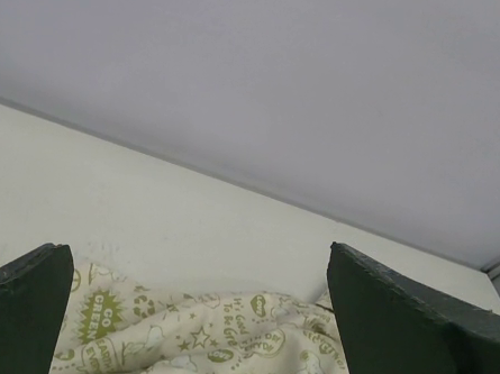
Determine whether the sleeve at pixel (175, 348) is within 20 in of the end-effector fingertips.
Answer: Yes.
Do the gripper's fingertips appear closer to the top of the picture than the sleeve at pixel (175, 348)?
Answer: Yes.
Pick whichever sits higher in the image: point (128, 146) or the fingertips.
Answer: Point (128, 146).
